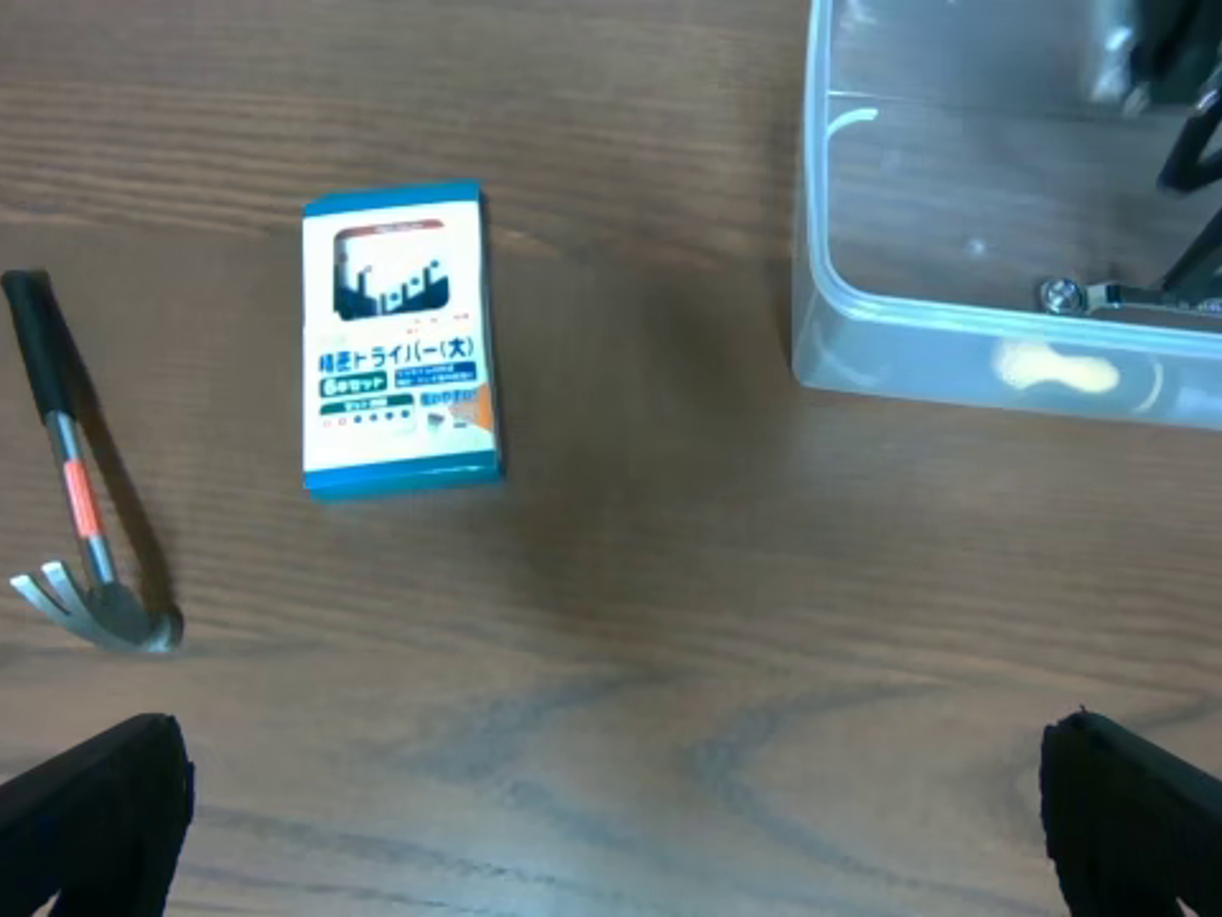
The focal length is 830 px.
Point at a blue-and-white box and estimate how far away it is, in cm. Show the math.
Position in the image: (400, 408)
Endpoints: (304, 347), (490, 333)
Size in pixels = √((490 − 304)² + (347 − 333)²) = 187 px
Real size ≈ 7.7 cm
Depth = focal length × real size ÷ size in pixels = 830 × 7.7 ÷ 187 = 34.2 cm
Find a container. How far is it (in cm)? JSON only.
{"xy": [978, 177], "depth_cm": 39.8}
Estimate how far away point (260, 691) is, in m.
0.32
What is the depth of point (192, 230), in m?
0.38
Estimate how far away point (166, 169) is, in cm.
39.0
